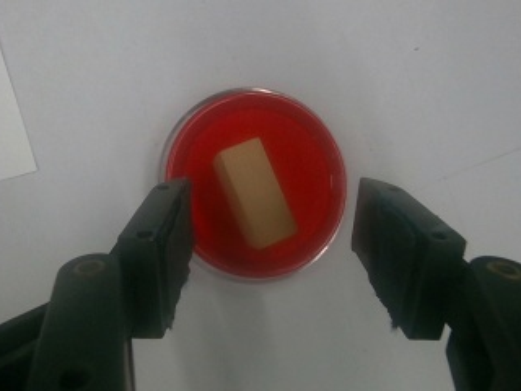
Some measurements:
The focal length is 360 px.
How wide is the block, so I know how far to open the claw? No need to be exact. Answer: Roughly 2 cm.
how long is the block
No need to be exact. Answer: Roughly 4 cm.
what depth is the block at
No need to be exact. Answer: Roughly 12 cm.
